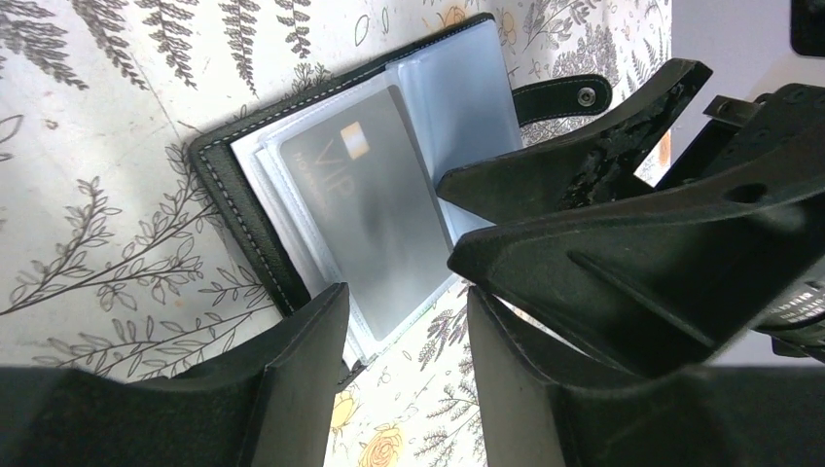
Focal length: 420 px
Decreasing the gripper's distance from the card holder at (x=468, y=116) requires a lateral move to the right.
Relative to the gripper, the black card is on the left.
